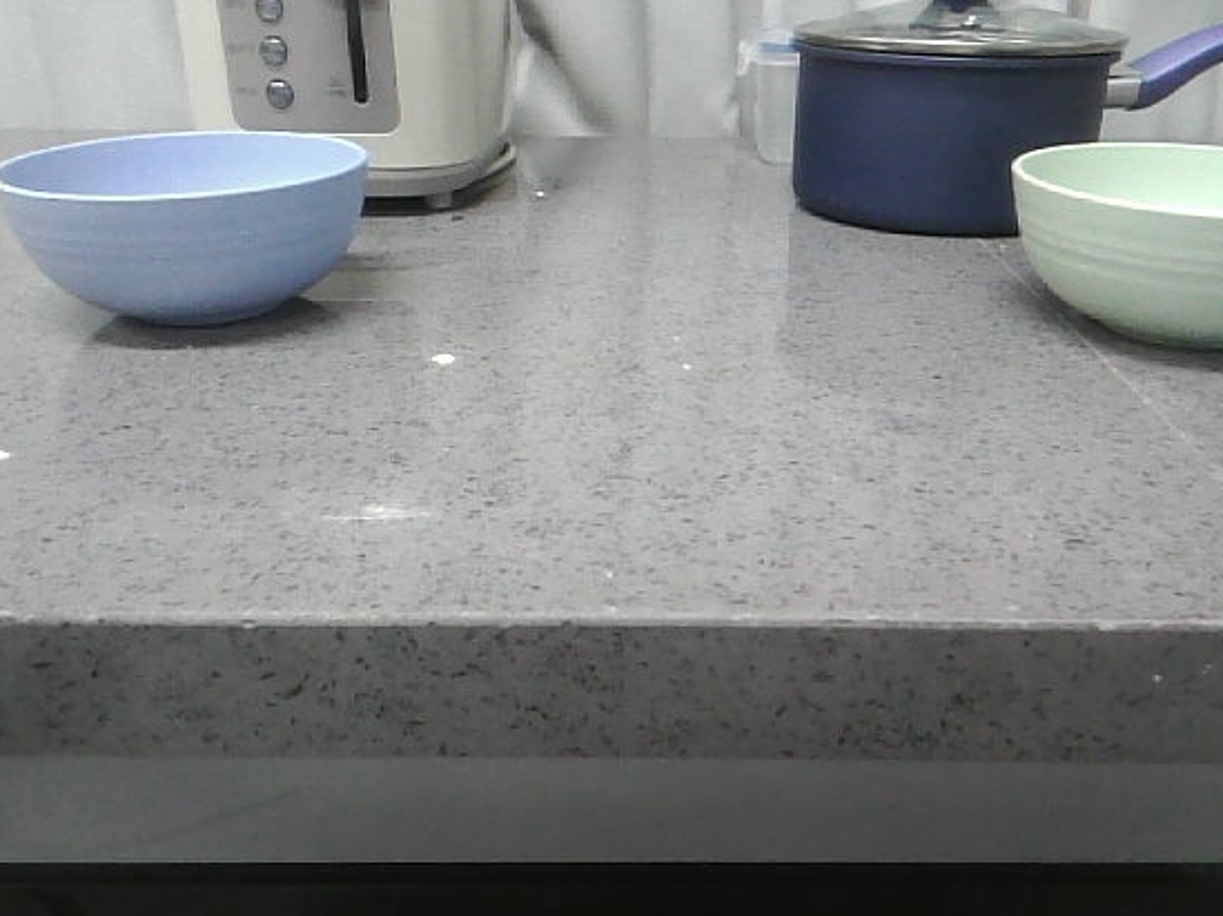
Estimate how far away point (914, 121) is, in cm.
52.7
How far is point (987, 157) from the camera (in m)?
0.528
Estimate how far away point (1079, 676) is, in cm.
24.9
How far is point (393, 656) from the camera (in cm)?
24.7
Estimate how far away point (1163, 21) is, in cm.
80.6
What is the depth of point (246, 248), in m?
0.386
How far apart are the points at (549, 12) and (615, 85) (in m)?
0.073
